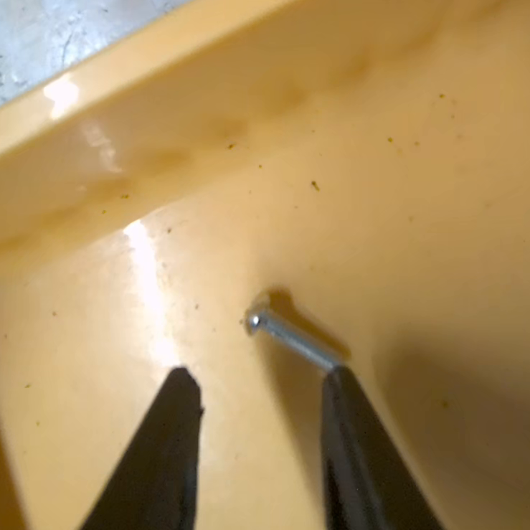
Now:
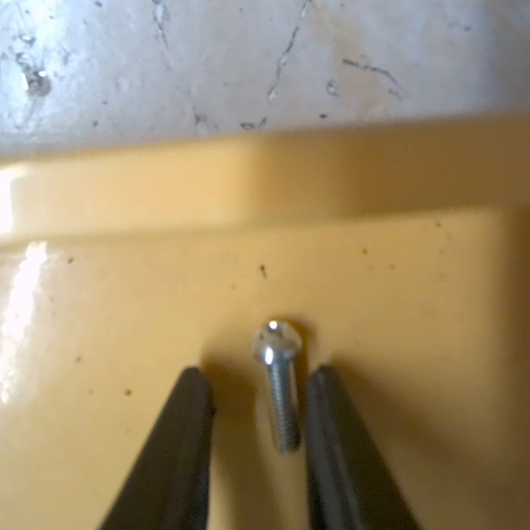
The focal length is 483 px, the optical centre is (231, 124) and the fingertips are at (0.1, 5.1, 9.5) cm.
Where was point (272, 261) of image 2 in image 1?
[319, 175]
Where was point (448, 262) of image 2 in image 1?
[461, 123]
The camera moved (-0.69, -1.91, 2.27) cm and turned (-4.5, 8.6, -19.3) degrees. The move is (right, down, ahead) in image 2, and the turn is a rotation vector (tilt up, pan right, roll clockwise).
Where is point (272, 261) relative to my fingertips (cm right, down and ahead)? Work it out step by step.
In image 1: (319, 175)
Lens distortion: small
Without the rotation = (319, 175) rotated by (4.5, -8.6, 19.3) degrees = (232, 151)
Parallax in y = 151 − 261 = -110 px
Pixels from centre = 151 − 124 = 27 px
Depth = (focal length × move down − pixels from centre × move ahead) / parallax = (483 × (-1.91) − 27 × 2.27) / (-110) = (-922.53 − 61.29) / (-110) = -983.82 / (-110) = 8.9 cm
Right of the camera = (x − centre x) × depth / focal length = (272 − 231) × 8.9 / 483 = 0.8 cm
Down from the camera = (y − centre y) × depth / focal length = (261 − 124) × 8.9 / 483 = 2.5 cm
Offset = (right, down, depth) − fingertips = (0.8, 2.5, 8.9) − (0.1, 5.1, 9.5) = (0.7, -2.6, -0.6) cm
Between the fingers? no
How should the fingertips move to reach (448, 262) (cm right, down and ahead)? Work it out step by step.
In image 1: (461, 123)
Lens distortion: small, but non-square pixels can throw off triangulation
Depth by eye ≈ 9.2 cm
Right of the camera ≈ 4.1 cm
Down from the camera ≈ 2.4 cm
Offset = (right, down, depth) − fingertips = (4.1, 2.4, 9.2) − (0.1, 5.1, 9.5) = (4.0, -2.7, -0.3) cm
Between the fingers? no
